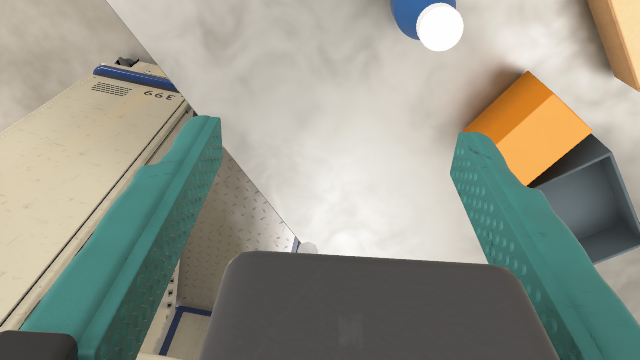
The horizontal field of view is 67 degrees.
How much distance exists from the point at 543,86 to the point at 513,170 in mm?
86

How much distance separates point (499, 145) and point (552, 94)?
66 mm

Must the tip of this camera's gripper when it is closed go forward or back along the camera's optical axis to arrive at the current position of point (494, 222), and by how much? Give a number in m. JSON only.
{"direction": "back", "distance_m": 0.043}

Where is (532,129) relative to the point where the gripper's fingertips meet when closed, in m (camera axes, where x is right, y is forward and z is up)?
(0.199, 0.295, 0.037)

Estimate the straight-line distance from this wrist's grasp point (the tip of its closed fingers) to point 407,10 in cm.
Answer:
28.8

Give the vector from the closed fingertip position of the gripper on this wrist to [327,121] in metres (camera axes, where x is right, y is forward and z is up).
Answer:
(0.002, 0.380, 0.055)

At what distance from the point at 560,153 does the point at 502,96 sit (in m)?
0.088

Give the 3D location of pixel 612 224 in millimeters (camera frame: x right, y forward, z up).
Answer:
(364, 597, -55)

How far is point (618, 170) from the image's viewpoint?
509 mm

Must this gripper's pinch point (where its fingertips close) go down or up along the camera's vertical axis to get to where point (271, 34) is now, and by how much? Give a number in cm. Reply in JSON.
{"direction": "up", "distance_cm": 14.1}

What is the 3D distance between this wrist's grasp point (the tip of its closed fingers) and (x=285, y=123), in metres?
0.390

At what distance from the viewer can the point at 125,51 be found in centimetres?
130.9

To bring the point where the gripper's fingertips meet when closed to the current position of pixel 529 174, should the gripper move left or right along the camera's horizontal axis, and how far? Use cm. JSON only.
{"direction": "right", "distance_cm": 20.7}

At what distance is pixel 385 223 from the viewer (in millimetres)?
615

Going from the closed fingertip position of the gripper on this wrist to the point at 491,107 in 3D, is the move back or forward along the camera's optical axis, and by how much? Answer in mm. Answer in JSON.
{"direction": "forward", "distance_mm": 356}

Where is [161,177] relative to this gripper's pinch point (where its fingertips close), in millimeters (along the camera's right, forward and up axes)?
(-47, -44, -11)

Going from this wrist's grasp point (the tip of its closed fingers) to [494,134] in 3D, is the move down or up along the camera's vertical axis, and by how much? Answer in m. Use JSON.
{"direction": "up", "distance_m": 0.034}

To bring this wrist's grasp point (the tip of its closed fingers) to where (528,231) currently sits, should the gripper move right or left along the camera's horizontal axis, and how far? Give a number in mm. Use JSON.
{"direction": "right", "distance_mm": 43}

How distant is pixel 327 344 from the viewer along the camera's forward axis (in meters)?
0.040

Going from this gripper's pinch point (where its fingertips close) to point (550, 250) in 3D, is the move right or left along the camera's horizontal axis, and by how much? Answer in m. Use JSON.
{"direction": "right", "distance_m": 0.045}
